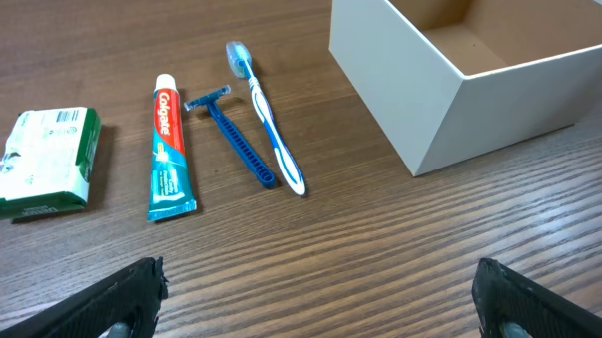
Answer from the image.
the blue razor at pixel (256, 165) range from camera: 26 cm
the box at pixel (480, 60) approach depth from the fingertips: 30 cm
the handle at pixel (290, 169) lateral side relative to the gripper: Left
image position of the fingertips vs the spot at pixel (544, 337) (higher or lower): Higher
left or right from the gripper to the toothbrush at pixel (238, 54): Left
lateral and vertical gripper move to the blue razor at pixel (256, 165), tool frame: Left: 5 cm; down: 5 cm
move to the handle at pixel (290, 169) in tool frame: Left: 2 cm; down: 5 cm; forward: 15 cm
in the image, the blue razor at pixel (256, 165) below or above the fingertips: Above
